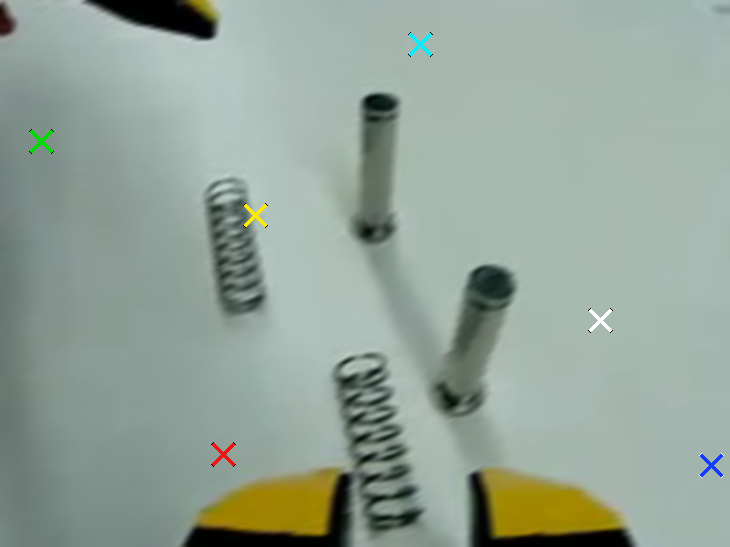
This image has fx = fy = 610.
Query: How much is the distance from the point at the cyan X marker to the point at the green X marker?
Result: 204 mm
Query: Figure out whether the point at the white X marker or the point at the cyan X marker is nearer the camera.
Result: the point at the white X marker
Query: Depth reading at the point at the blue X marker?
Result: 164 mm
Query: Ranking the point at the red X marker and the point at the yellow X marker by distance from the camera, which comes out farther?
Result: the point at the yellow X marker
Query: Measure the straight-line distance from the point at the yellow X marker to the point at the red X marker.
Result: 96 mm
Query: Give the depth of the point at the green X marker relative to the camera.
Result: 251 mm
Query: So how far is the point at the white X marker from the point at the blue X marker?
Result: 66 mm
